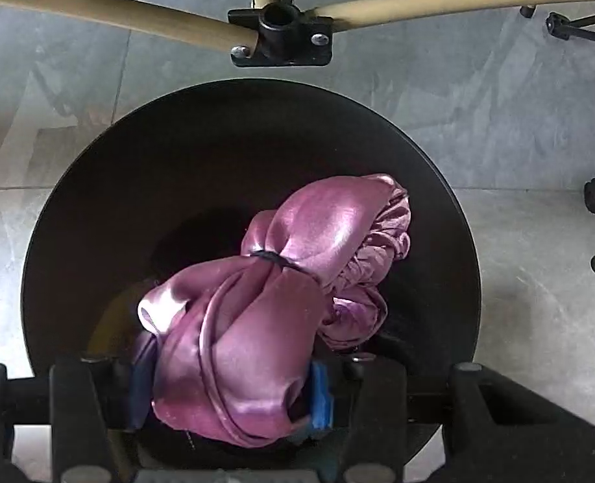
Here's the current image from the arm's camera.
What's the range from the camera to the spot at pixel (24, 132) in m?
0.541 metres
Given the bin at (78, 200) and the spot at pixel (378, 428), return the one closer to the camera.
the spot at pixel (378, 428)
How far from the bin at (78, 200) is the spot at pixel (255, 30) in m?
0.125 metres
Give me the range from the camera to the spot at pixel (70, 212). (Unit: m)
0.230 metres
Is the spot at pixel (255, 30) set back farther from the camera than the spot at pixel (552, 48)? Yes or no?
no
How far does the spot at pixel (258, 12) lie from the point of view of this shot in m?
0.209 metres
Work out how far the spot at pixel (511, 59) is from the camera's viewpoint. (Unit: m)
0.638 metres
